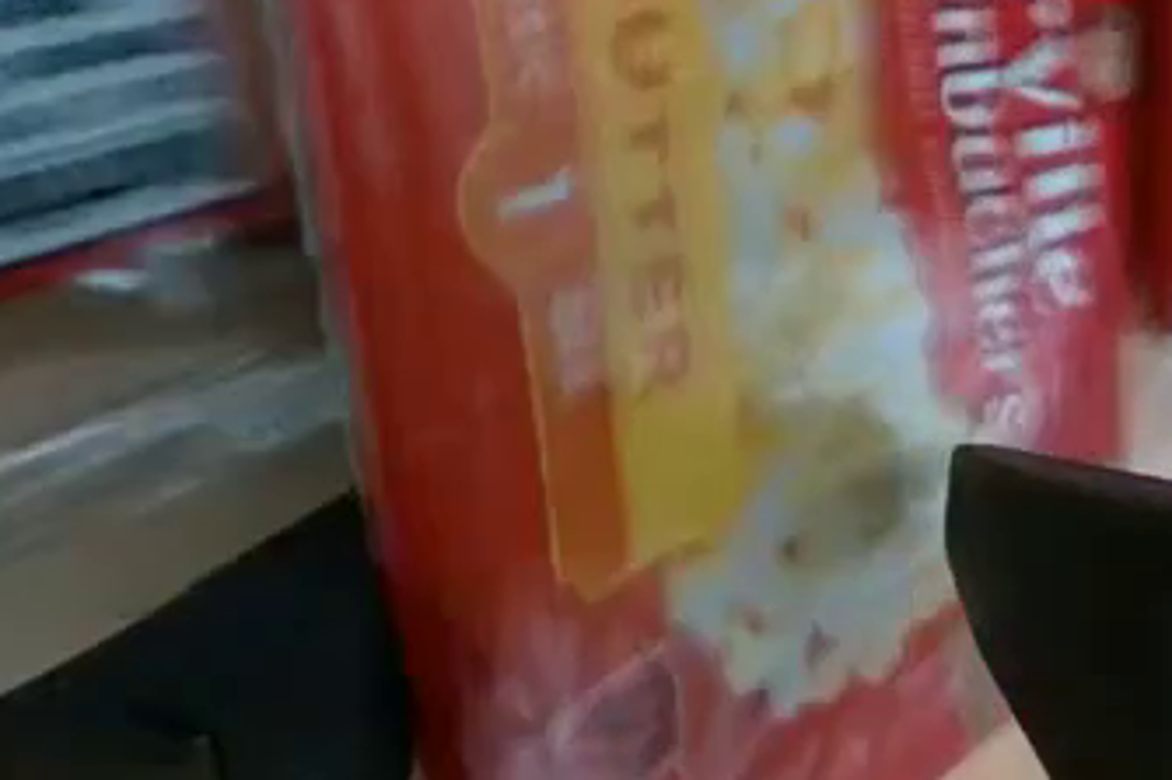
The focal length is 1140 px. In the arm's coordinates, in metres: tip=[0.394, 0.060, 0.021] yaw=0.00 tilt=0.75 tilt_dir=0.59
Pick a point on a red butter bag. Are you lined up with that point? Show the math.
Red butter bag: pixel (750, 225)
Where the gripper would land if lowered vertically: (688, 507)
Gap right in the picture ≈ -0.003 m
Gap up in the picture ≈ 0.026 m
Picture right, in the arm's axes = (cos(yaw), sin(yaw)) = (cos(0.00), sin(0.00)) = (1.000, 0.000)
Picture up, in the arm's axes = (-sin(yaw), cos(yaw)) = (0.000, 1.000)
Move = gap right × picture right + gap up × picture up = -0.003 × (1.000, 0.000) + 0.026 × (0.000, 1.000) = (-0.003, 0.026) m
Goal = tip + move = (0.394, 0.060) + (-0.003, 0.026) = (0.391, 0.086) m
Length of the move = √((-0.003)² + 0.026²) = 0.026 m
Lined up (within 0.02 m)? 0.026 ≥ 0.02, so no
